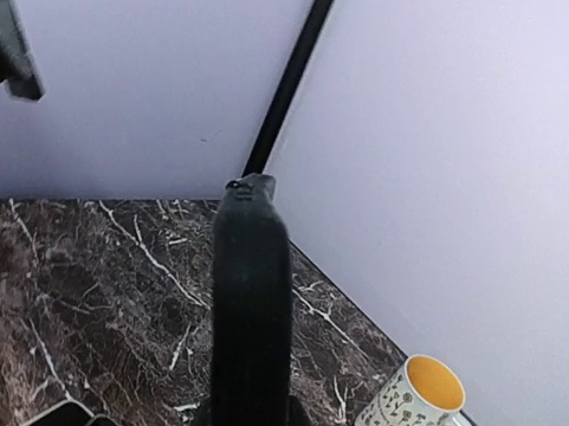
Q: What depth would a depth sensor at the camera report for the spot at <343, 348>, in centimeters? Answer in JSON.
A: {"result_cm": 59.3}
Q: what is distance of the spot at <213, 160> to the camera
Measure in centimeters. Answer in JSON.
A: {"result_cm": 85.5}
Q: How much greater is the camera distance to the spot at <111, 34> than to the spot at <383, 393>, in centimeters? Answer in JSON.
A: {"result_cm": 13.7}
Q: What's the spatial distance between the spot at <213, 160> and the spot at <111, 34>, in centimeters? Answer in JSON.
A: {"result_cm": 35.9}
